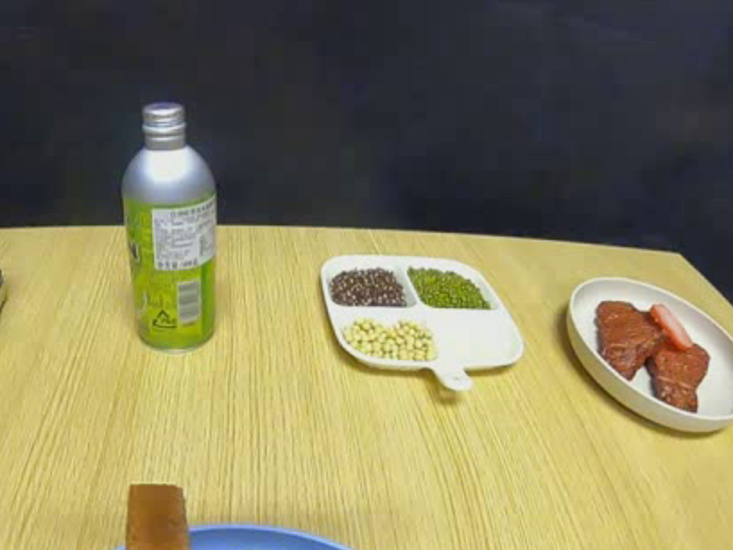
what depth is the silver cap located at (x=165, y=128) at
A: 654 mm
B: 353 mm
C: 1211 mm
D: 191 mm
B
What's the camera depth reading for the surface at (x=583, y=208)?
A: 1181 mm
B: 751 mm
B
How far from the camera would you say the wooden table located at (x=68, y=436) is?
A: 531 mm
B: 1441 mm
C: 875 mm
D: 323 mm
D
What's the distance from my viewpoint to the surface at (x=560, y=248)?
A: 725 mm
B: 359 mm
A
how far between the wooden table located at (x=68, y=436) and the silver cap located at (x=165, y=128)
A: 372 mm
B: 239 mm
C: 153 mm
B
